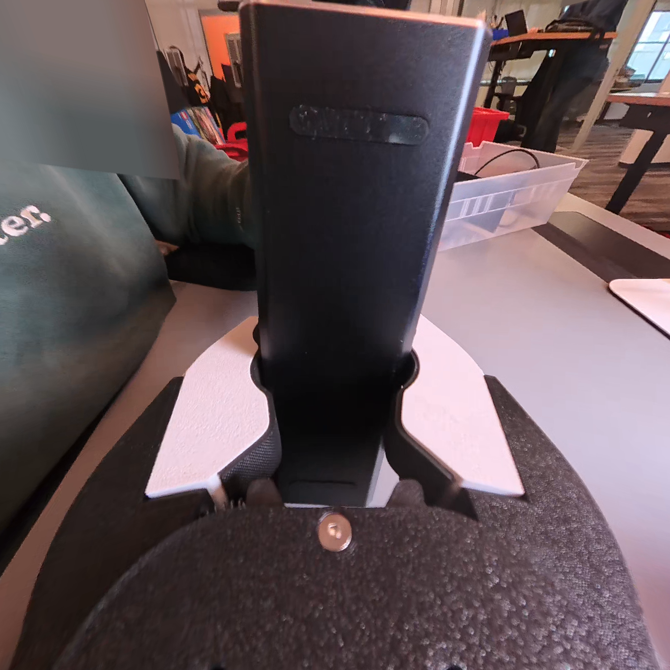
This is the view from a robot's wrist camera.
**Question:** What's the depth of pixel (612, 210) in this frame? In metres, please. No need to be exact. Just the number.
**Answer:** 1.9

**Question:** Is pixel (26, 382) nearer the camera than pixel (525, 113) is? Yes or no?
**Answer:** yes

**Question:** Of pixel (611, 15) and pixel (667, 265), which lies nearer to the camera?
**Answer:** pixel (667, 265)

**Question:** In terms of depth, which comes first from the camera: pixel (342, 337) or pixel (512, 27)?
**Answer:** pixel (342, 337)

